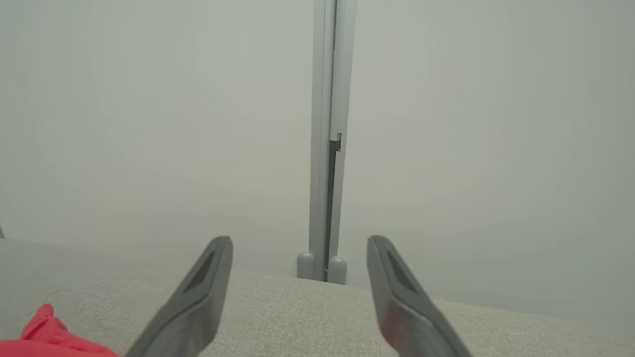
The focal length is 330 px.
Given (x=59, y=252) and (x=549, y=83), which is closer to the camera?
(x=59, y=252)

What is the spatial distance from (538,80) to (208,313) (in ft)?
2.10

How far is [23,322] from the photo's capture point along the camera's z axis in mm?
298

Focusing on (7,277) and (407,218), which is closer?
(7,277)

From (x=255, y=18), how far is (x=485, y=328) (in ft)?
1.99

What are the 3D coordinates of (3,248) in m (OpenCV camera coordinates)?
(-0.513, 0.112, 0.489)

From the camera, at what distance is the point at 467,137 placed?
0.60 meters

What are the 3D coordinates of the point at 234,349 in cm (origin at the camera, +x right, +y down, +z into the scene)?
(-7.2, 14.8, 27.1)

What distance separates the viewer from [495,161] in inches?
23.61

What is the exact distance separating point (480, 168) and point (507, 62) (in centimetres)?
17.2

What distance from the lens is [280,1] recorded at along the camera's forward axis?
621 millimetres

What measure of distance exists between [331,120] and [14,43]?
2.568 ft

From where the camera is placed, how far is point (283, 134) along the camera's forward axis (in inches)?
26.37

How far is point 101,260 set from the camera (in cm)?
44.8

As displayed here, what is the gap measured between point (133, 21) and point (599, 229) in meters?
0.95

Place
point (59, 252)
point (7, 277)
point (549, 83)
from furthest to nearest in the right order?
point (549, 83)
point (59, 252)
point (7, 277)

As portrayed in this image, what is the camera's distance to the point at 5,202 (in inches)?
34.64

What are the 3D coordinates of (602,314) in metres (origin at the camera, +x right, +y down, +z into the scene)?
(0.524, 0.250, 0.609)

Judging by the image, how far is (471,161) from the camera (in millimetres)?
608

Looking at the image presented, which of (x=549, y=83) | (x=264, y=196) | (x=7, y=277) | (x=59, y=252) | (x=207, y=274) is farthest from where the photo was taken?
(x=264, y=196)

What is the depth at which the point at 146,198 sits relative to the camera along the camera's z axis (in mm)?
770

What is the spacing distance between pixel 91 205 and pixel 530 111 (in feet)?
3.19

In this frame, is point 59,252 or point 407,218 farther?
point 407,218
